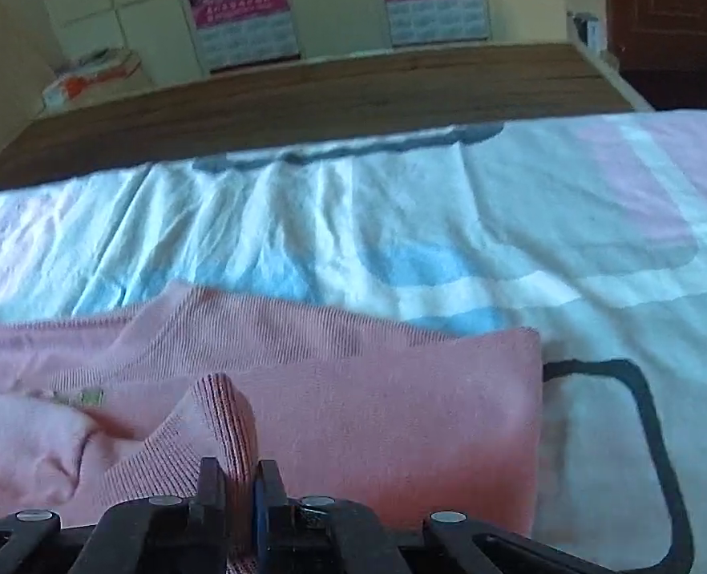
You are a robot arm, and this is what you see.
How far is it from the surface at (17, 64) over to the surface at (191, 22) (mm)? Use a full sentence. The 3D distance between the surface at (17, 64) and the surface at (191, 22) comes to 712 millimetres.
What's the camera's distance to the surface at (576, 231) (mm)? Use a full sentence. The distance between the lens and the surface at (576, 231) is 327 millimetres.
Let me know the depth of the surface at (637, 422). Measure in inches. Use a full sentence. Relative to the camera, the surface at (637, 422) sits at a depth of 8.8 inches.
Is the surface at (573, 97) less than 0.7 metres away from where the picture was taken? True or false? False
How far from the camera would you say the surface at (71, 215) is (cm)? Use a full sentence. The distance from the camera to the surface at (71, 215) is 43.9 centimetres.
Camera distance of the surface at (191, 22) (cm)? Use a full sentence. The distance from the camera to the surface at (191, 22) is 218.2 centimetres.
